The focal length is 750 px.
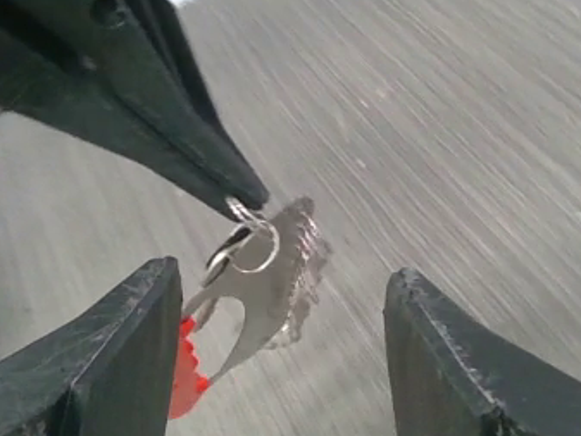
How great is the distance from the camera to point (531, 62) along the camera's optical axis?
19.99 inches

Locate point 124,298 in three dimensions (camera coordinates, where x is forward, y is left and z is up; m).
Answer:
(0.123, 0.027, -0.013)

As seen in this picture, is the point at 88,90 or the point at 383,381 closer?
the point at 88,90

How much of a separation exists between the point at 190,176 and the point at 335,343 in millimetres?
235

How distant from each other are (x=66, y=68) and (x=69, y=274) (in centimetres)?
37.4

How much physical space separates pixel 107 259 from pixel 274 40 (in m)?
0.23

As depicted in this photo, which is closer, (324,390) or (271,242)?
(271,242)

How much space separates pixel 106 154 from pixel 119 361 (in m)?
0.53

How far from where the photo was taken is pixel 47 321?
1.727ft

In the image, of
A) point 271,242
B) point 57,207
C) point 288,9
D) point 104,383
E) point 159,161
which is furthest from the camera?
point 288,9

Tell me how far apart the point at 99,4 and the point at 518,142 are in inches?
13.57

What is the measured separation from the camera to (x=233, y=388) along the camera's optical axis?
443mm

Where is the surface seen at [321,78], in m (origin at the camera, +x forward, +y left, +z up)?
(0.573, -0.024, 0.108)

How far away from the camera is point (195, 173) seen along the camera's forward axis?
0.23m

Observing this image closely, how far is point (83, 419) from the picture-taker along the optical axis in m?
0.08

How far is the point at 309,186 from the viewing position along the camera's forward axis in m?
0.51

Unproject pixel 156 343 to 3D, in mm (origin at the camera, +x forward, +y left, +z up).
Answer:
(128, 23, -21)

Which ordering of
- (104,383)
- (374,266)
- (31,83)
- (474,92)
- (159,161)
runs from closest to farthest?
(104,383) → (31,83) → (159,161) → (374,266) → (474,92)

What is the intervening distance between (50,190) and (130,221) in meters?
0.10

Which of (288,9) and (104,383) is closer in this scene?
(104,383)

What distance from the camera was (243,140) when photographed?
0.56m

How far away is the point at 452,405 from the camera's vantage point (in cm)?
8.7

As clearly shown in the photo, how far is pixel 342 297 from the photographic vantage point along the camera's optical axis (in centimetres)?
45.3
